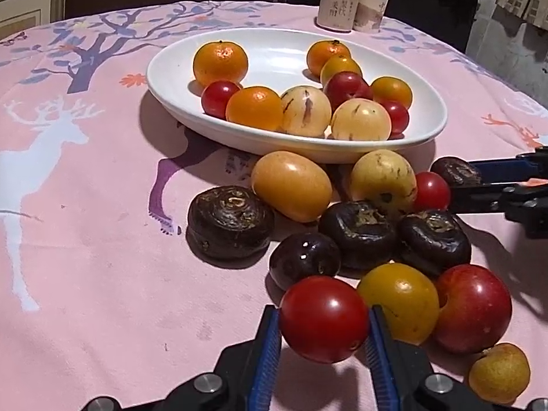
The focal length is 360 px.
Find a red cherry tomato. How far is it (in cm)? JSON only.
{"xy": [322, 313], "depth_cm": 10.7}
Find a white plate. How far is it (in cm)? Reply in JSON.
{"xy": [276, 52], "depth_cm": 36.1}
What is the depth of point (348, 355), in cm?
11.1
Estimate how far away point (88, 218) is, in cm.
16.7
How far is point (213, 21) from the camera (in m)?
0.483
